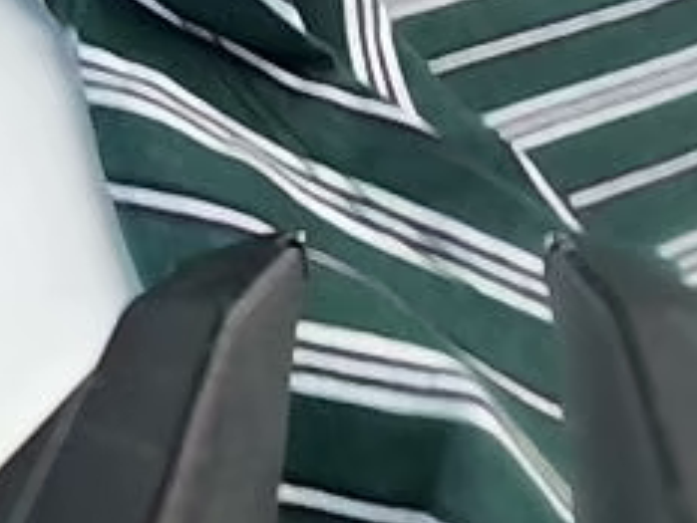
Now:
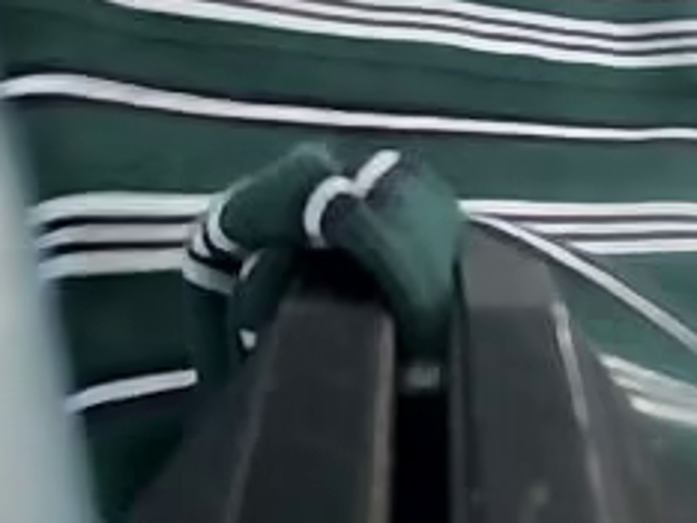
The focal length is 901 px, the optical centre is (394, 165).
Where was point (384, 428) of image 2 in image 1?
on the gripper
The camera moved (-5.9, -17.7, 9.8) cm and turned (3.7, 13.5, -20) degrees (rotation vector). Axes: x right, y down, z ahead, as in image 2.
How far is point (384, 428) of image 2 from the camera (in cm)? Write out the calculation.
Match in image 1: it moves with the camera, so can't triangulate
Depth by eye ~ 6.2 cm
